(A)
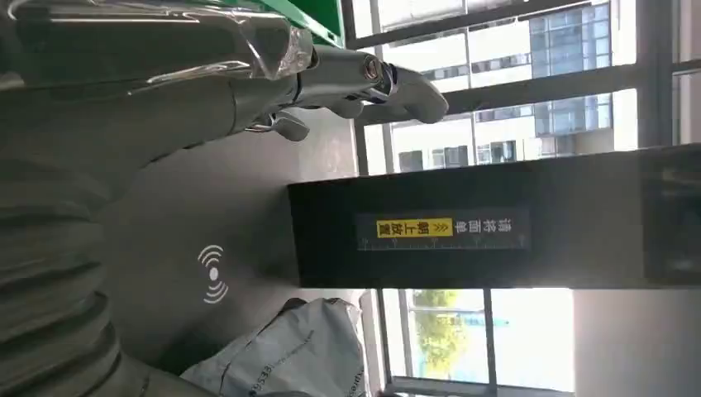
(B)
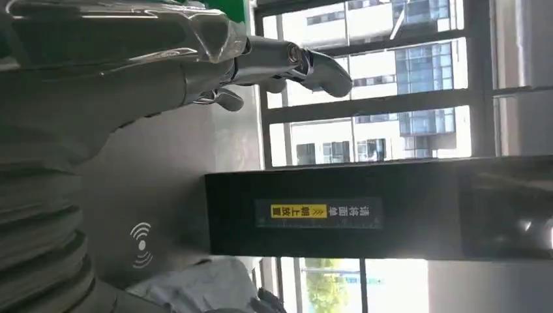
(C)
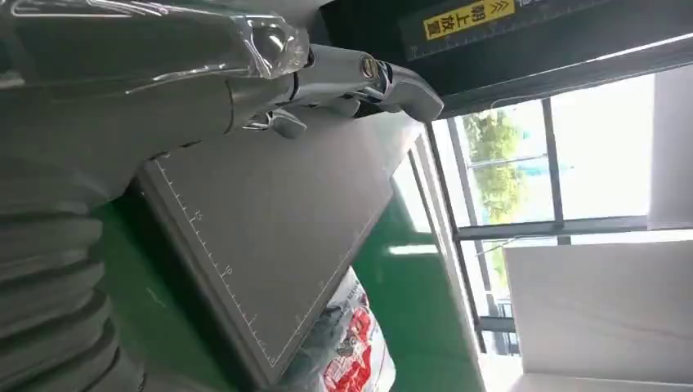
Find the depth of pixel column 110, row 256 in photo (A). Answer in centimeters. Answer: 28.0 cm
